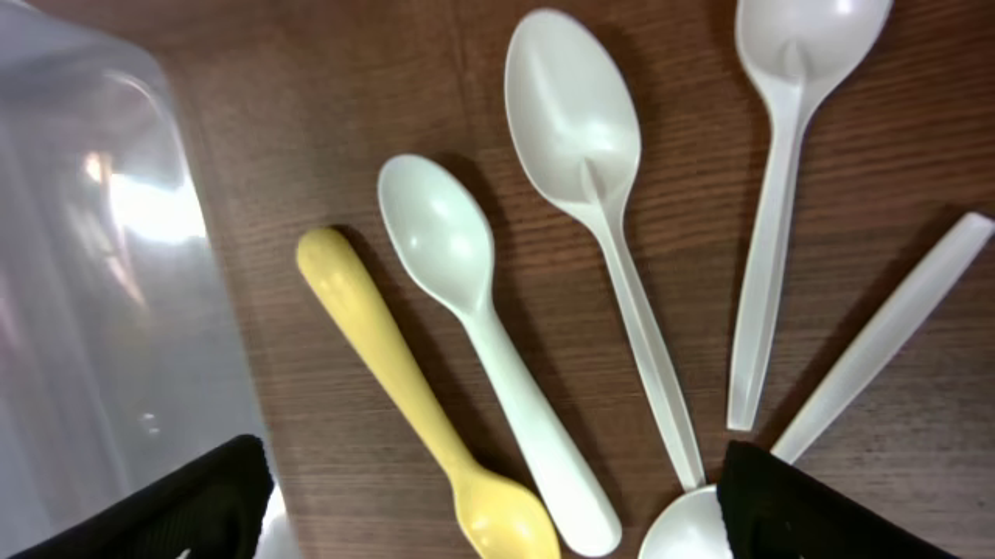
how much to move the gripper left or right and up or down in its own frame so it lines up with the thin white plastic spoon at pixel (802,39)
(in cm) 9.0 centimetres right and 7.4 centimetres up.
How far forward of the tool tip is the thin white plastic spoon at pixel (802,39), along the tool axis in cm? About 9.0 centimetres.
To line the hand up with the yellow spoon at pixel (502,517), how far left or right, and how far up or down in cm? 0.3 centimetres right and 8.8 centimetres down.
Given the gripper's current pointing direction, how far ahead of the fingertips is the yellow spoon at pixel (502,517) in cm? About 6.1 centimetres.
